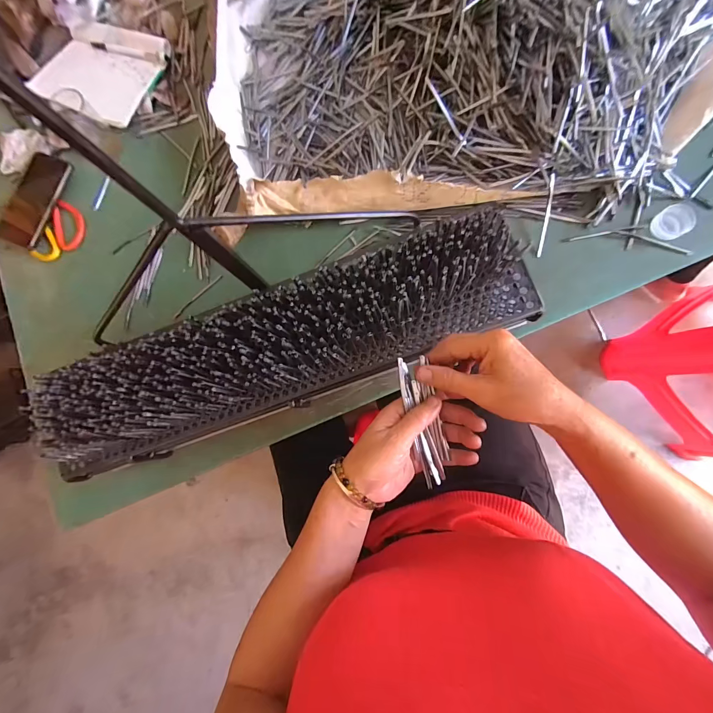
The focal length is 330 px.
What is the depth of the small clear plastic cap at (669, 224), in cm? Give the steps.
Edges: (650, 234), (694, 210)
Actual span ≈ 6.5 cm
Span in pixels = √((694 − 650)² + (234 − 210)²) = 50 px
Distance = focal length × actual span / span in pixels = 330 × 6.5 / 50 = 42.9 cm
